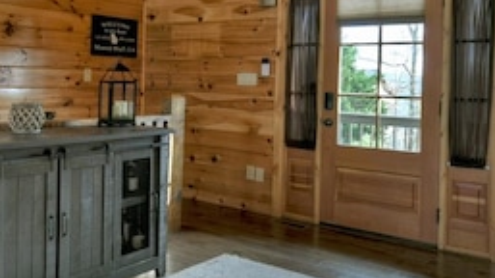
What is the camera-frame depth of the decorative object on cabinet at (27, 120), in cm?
302.2
